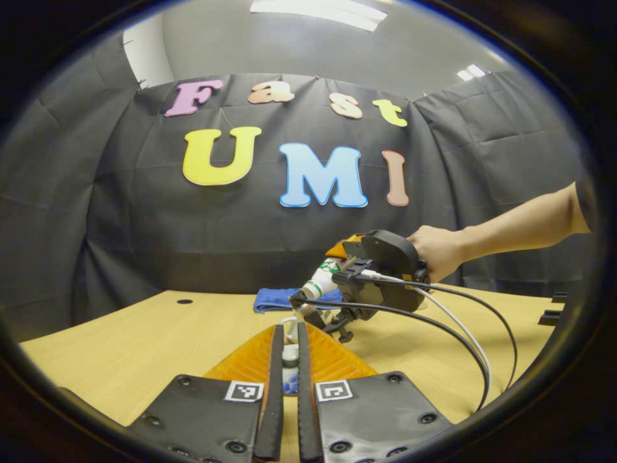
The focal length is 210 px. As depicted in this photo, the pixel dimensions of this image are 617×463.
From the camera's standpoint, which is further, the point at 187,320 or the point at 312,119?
the point at 312,119

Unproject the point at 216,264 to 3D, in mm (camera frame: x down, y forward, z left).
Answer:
(141, 707, 345)

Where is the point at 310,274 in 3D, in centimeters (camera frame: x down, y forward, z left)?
(18.5, 77.0, -0.8)

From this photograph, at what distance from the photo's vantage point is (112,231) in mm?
587

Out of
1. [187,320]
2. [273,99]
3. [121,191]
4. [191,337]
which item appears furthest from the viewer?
[273,99]

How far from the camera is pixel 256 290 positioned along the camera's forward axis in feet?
2.42

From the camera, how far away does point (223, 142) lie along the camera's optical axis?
2.477ft

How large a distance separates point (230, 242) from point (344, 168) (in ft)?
1.91

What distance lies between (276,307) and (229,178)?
56.9cm

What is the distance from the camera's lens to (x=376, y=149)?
2.945 feet

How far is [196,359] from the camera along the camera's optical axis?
0.24 m

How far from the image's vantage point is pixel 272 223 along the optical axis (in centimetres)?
75.6

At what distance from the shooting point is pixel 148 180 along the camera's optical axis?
659mm

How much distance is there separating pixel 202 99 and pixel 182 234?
80.8 cm

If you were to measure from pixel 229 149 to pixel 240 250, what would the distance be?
1.584 ft

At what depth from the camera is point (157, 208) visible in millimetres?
662

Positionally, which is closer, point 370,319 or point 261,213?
point 370,319
